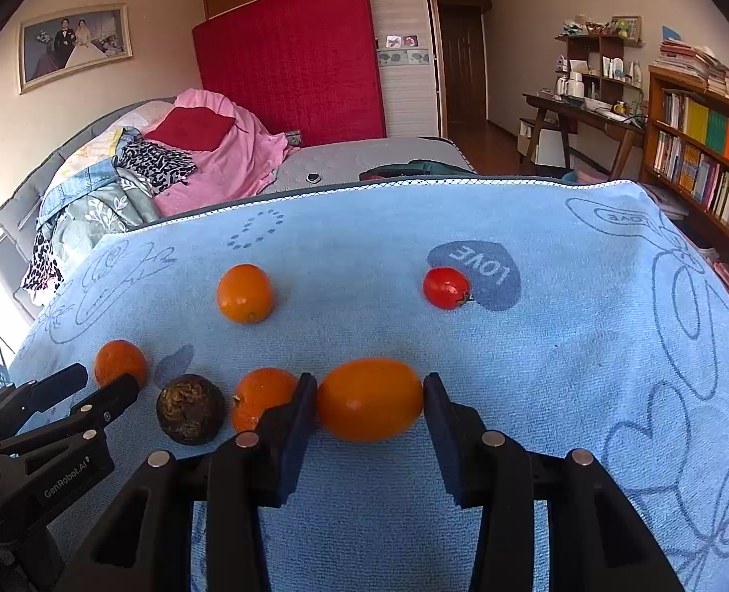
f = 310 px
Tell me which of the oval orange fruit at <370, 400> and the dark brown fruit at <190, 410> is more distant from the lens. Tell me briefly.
I'd go with the dark brown fruit.
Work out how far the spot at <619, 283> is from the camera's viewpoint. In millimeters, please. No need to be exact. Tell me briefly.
160 millimeters from the camera.
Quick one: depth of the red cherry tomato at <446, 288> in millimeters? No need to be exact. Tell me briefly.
The red cherry tomato at <446, 288> sits about 166 millimeters away.
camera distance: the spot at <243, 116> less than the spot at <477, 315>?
no
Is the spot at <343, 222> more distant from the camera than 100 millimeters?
yes
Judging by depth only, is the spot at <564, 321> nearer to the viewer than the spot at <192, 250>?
yes
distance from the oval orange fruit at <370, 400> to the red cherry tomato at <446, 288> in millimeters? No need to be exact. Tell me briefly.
roughly 86 millimeters
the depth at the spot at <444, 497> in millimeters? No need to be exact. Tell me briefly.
I'd say 103 millimeters.
